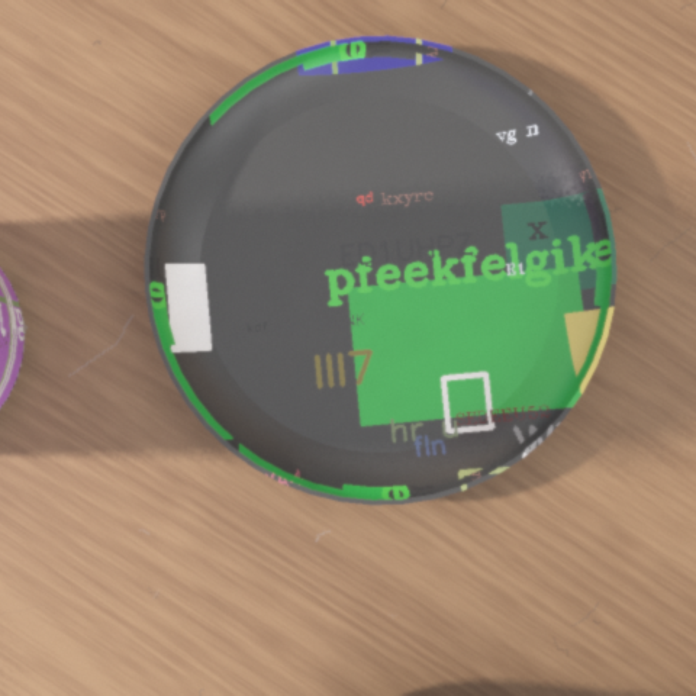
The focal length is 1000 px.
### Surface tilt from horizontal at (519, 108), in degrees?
44°

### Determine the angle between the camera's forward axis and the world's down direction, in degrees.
4°

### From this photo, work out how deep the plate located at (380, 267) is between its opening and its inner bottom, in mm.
11 mm

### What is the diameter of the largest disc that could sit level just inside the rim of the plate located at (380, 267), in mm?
128 mm

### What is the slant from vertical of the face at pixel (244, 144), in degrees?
61°

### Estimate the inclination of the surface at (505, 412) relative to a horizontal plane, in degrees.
29°

